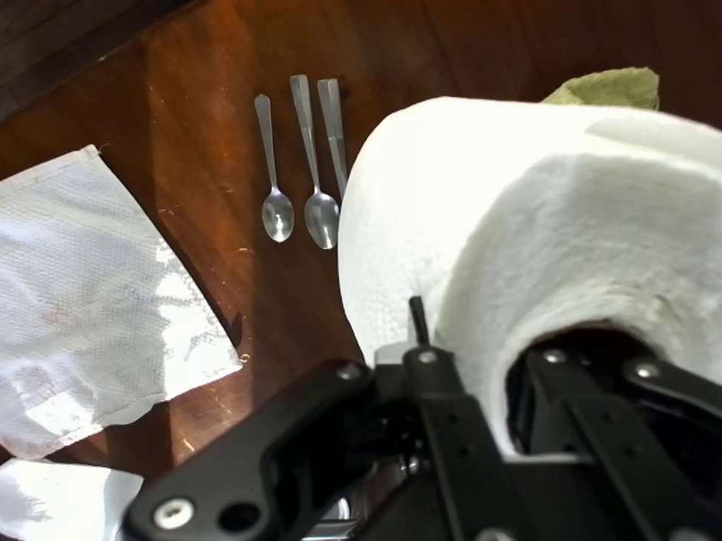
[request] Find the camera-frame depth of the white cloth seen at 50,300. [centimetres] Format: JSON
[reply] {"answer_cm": 54.1}
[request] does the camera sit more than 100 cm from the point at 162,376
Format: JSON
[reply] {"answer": false}
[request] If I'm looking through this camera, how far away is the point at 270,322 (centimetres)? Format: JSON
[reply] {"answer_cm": 58.0}
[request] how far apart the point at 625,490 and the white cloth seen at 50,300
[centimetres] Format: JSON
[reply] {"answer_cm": 57.5}
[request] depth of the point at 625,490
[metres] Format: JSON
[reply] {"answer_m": 0.078}
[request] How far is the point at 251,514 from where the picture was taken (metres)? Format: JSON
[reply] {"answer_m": 0.084}
